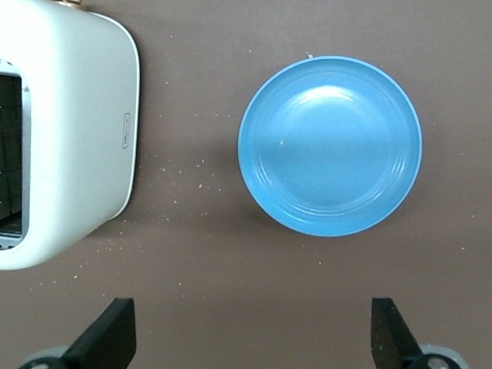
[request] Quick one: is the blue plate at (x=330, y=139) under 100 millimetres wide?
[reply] No
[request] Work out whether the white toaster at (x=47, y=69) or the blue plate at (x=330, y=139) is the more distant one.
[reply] The blue plate
